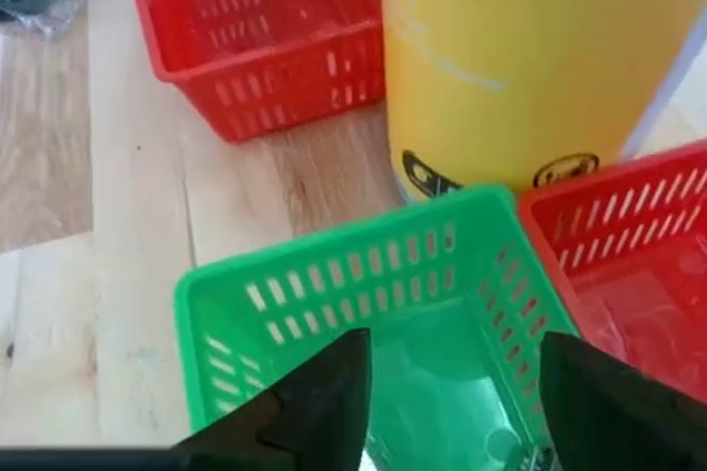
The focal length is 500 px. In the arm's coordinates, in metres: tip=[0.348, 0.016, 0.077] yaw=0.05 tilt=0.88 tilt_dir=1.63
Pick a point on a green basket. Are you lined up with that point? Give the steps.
Green basket: pixel (361, 315)
Where the gripper would land if lowered straight down: (438, 428)
Gap right in the picture: about -0.031 m
Gap up in the picture: about 0.044 m
Picture right, in the arm's axes = (cos(yaw), sin(yaw)) = (cos(0.05), sin(0.05)) = (0.999, 0.050)
Picture up, in the arm's axes = (-sin(yaw), cos(yaw)) = (-0.050, 0.999)
Move = gap right * picture right + gap up * picture up = -0.031 * (0.999, 0.050) + 0.044 * (-0.050, 0.999) = (-0.033, 0.042) m
New position = tip + move = (0.348, 0.016) + (-0.033, 0.042) = (0.315, 0.058) m
Distance to move = sqrt((-0.033)^2 + 0.042^2) = 0.053 m
Lined up (within 0.02 m)? 0.053 >= 0.02, so no
